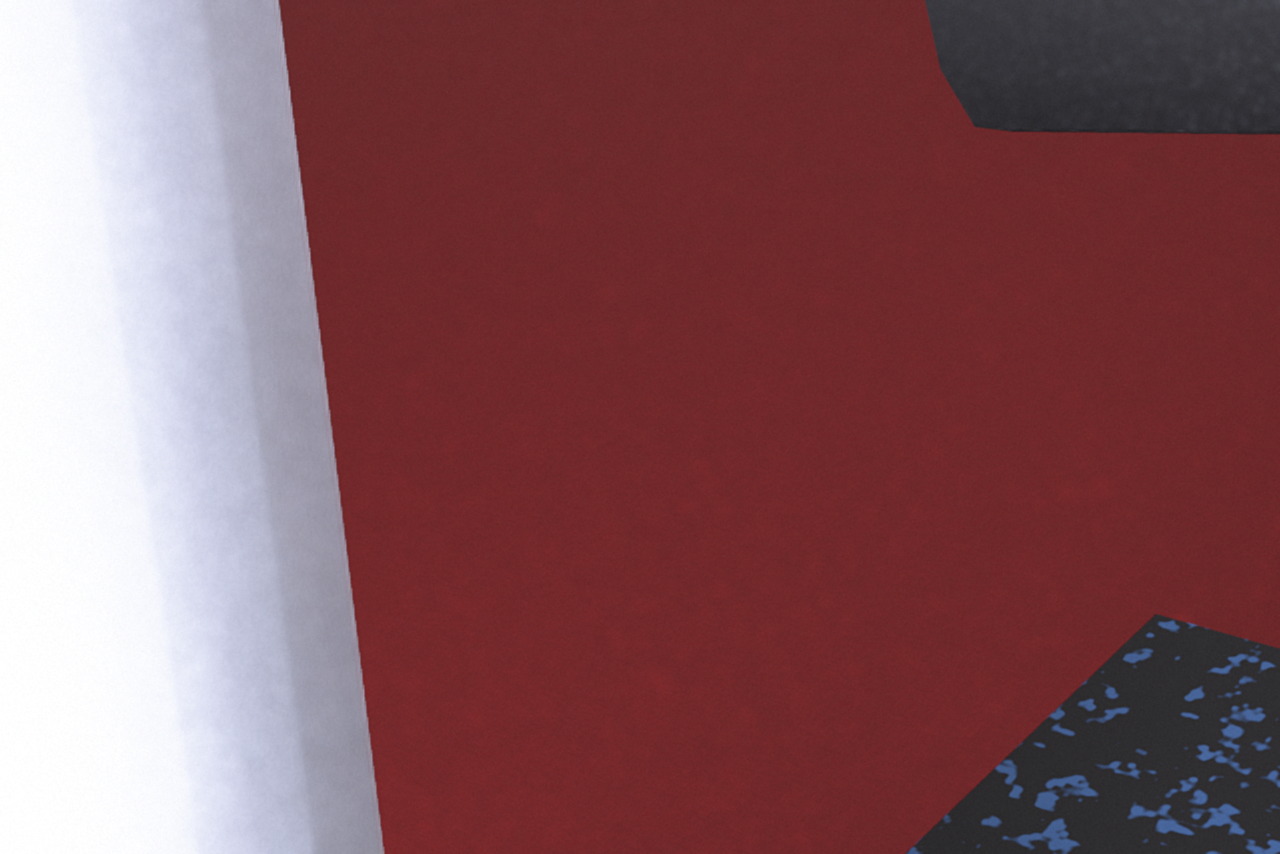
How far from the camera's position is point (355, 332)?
2.832 m

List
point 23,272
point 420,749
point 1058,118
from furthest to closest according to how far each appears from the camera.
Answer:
point 420,749, point 1058,118, point 23,272

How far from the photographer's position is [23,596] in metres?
0.293

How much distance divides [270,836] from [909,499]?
197.3 centimetres

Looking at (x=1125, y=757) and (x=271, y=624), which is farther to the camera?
(x=1125, y=757)

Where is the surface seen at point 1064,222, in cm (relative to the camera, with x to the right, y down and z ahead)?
(49.4, -23.8, 276.1)

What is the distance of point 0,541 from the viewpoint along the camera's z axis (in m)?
0.291

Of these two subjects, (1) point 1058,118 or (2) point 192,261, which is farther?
(1) point 1058,118

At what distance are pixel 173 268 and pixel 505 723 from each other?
1780 millimetres

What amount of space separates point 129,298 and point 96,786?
6.3cm

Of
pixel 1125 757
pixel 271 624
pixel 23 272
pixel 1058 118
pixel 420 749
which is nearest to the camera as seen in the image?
pixel 23 272

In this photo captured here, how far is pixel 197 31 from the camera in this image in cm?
29.0

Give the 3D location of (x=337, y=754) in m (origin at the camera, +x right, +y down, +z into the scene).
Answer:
(-0.042, 0.045, 0.330)

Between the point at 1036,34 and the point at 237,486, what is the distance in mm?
202

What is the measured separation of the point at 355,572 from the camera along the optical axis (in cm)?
232.6

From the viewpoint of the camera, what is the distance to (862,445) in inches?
93.52

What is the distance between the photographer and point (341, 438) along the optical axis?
2.589 meters

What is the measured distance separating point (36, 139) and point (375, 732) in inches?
71.84

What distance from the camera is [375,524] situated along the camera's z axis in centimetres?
240.5

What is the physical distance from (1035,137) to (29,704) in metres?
2.794

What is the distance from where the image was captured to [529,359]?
268.4 centimetres

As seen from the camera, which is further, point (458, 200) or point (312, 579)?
point (458, 200)

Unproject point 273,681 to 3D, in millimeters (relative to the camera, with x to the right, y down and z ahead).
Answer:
(-48, 34, 314)
